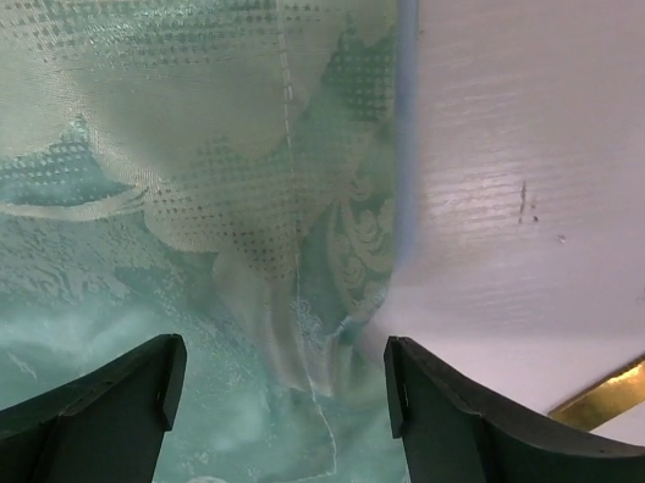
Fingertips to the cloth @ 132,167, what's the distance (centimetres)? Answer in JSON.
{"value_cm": 7.0}
